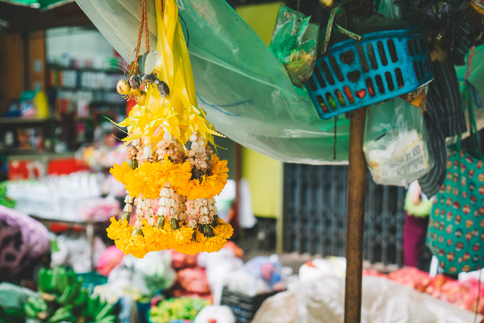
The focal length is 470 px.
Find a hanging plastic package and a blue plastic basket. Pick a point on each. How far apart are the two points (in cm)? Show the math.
Hanging plastic package: pixel (396, 144), depth: about 102.1 cm
Blue plastic basket: pixel (370, 70), depth: about 93.1 cm
Gap in the image plane: about 16.3 cm
Depth gap = 102.1 - 93.1 = 9.0 cm
Straight-line distance = sqrt(gap in the image plane^2 + depth gap^2) = sqrt(16.3^2 + 9.0^2) = 18.6 cm
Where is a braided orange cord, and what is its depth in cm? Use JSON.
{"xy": [139, 40], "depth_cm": 82.9}
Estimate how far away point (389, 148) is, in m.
1.025
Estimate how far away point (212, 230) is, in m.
0.807
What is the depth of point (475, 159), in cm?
132.6
